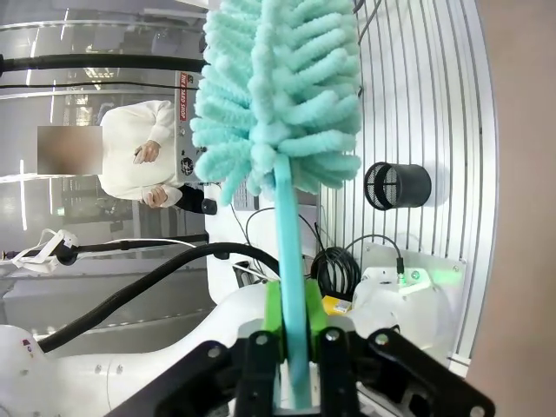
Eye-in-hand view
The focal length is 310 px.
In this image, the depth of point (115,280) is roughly 2.103 m.
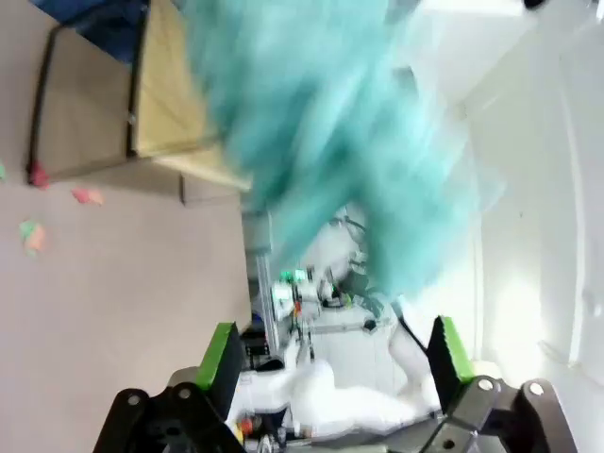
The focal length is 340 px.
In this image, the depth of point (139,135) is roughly 0.265 m.
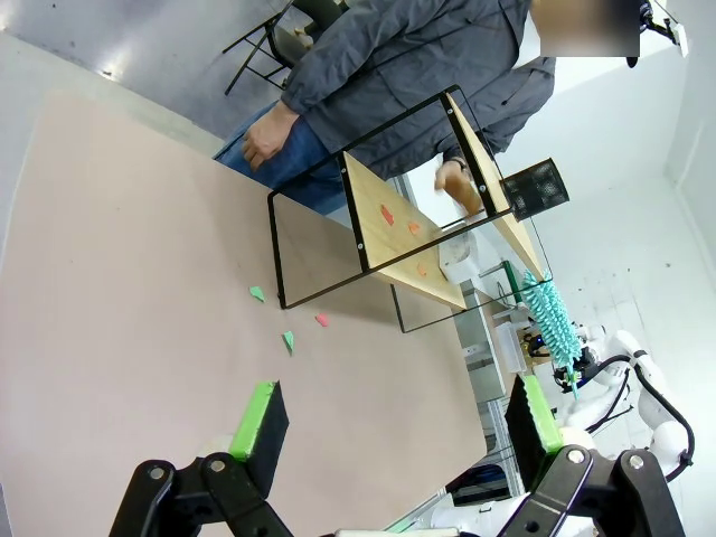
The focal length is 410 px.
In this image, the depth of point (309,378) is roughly 0.596 m.
